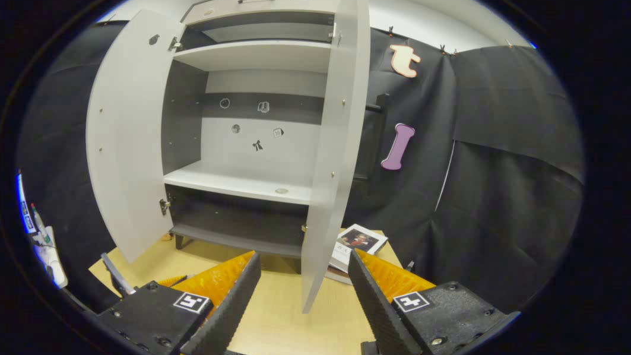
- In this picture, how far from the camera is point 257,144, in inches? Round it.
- 27in.
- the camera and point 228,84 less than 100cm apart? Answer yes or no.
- Yes.
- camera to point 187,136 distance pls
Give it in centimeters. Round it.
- 55cm.
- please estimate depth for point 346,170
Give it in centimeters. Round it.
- 21cm.
